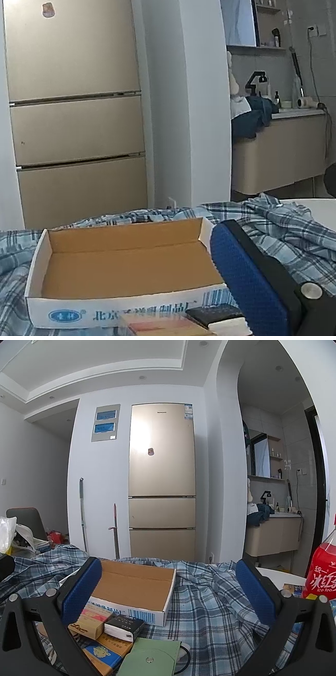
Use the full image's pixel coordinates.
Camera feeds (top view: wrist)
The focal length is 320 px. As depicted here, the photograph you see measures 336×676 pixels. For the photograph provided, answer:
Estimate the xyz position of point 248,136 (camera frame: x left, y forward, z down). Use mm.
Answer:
(-421, 1618, -148)

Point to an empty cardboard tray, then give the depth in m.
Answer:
(126,262), 0.433 m

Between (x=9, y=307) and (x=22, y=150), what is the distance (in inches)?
37.14

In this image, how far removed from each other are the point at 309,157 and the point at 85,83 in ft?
4.671

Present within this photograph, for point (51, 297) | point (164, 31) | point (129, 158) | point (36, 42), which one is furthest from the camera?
point (164, 31)

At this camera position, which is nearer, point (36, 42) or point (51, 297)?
point (51, 297)

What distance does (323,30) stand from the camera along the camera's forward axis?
6.399 feet

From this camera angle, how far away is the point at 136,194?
53.15 inches

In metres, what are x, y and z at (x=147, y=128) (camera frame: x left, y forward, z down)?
(0.118, 1.895, -0.236)

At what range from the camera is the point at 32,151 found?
1.140 meters

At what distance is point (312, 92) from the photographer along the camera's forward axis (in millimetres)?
2175

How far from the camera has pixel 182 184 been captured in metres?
1.646

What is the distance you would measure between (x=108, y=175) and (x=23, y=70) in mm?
536

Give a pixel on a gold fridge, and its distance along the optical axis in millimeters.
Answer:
(74, 69), 1145 millimeters

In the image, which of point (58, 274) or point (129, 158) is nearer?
point (58, 274)

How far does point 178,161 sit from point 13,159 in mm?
877

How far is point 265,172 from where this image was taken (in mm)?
1720

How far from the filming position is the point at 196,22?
1.414 metres

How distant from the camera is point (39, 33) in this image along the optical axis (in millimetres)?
1061
